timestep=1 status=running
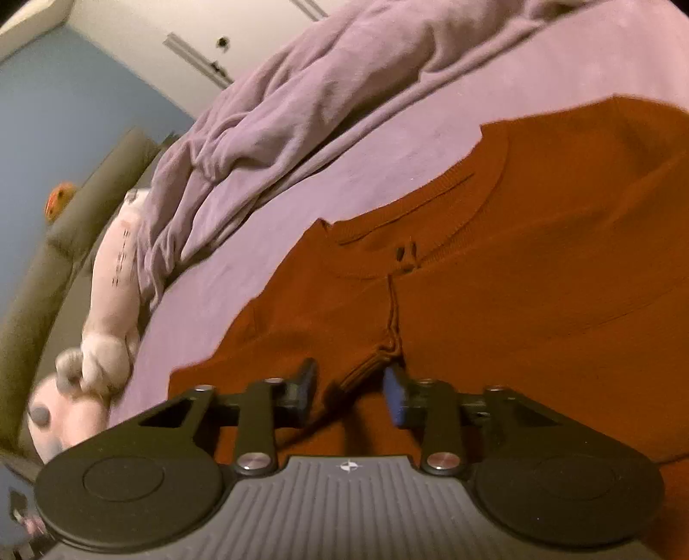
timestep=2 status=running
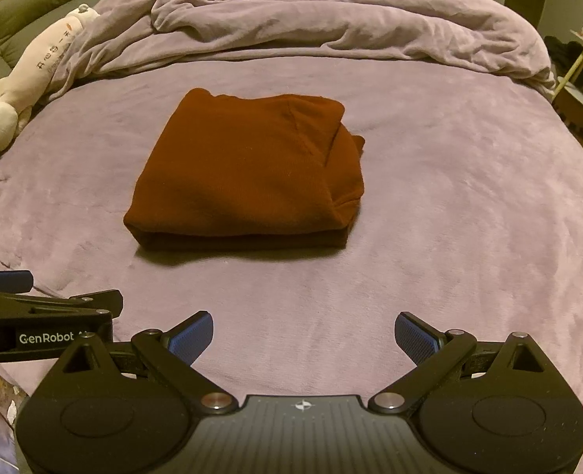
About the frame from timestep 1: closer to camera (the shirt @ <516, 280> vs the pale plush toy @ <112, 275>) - The shirt.
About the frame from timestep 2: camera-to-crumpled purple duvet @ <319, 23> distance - 48.7 cm.
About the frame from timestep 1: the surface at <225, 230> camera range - 55.2 cm.
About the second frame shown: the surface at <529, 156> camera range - 33.6 cm.
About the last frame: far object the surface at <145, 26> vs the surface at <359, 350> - The surface at <145, 26>.
